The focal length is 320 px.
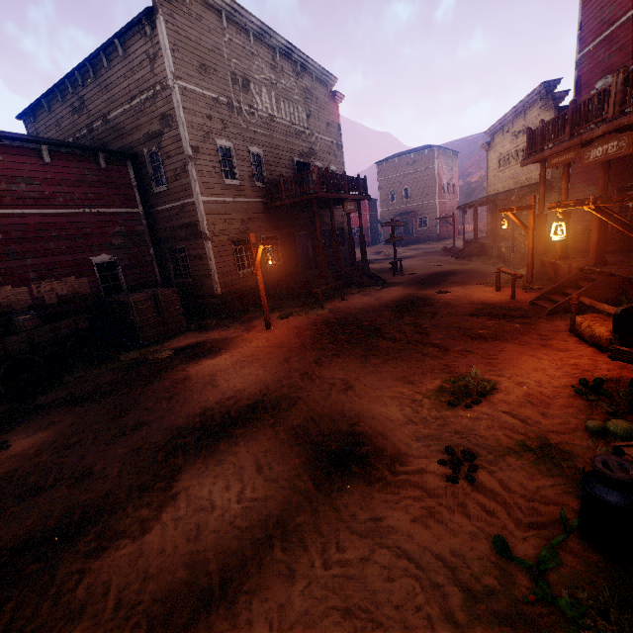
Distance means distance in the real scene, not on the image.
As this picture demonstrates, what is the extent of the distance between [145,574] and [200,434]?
239 cm

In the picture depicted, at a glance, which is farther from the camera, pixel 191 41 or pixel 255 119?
pixel 255 119

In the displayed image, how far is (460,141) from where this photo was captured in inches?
3135

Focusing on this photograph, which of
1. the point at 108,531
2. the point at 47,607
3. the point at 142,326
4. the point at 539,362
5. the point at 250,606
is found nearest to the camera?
the point at 250,606

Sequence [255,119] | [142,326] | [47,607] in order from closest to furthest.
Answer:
1. [47,607]
2. [142,326]
3. [255,119]

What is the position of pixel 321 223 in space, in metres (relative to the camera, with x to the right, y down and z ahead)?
(0.35, -6.05, 20.48)

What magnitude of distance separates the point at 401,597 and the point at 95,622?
9.01 ft

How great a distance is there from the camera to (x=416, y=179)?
3994 centimetres

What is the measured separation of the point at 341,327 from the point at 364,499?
6.99 meters

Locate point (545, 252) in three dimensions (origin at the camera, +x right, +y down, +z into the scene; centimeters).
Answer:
(949, -264, 1312)

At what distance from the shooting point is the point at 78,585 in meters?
3.20

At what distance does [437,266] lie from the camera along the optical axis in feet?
68.0

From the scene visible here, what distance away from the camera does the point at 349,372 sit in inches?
282

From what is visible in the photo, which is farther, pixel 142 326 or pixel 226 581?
pixel 142 326

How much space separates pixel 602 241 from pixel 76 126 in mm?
21612

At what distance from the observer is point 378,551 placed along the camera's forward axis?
3.11 m

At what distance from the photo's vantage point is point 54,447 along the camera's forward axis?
18.9 ft

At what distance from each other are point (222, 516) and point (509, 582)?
2992 mm

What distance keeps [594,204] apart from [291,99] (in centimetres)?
1681

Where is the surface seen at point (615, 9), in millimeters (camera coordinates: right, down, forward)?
(11026, -11318, 11664)

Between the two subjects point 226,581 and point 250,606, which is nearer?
point 250,606

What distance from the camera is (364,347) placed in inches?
334

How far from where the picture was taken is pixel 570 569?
2756 millimetres
